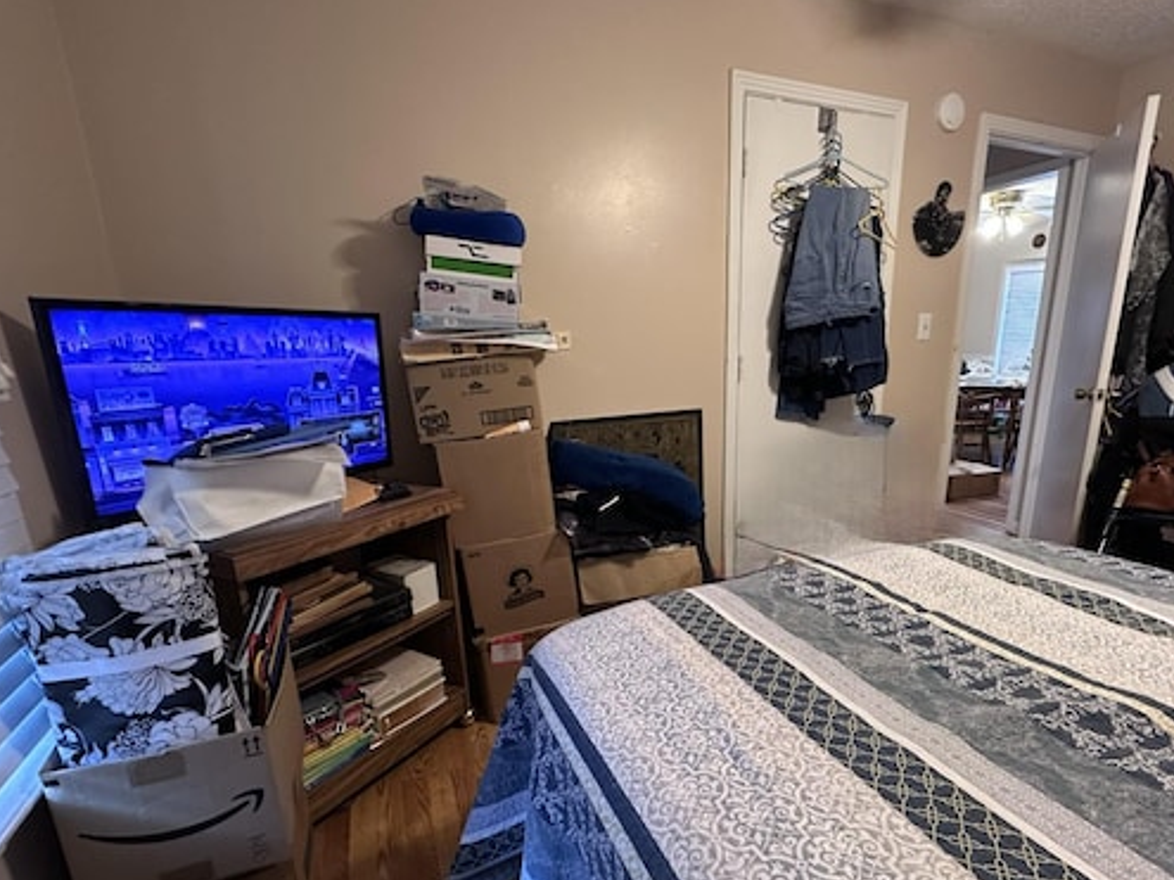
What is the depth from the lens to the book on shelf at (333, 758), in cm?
152.9
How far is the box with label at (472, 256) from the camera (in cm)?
179.6
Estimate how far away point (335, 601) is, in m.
1.503
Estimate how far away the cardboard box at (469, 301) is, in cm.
179.2
